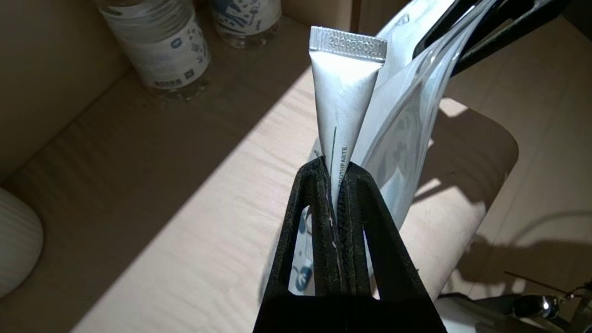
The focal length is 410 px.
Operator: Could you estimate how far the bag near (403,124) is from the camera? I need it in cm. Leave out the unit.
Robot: 16.6
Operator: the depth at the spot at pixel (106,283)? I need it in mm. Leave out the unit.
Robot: 313
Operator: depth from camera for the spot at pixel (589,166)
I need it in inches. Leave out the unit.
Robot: 45.3
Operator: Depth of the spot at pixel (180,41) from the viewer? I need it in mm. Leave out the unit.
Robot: 334
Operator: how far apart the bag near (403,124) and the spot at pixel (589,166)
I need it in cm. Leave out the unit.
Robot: 126.4
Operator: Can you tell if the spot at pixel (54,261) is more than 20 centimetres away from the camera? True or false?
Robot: True
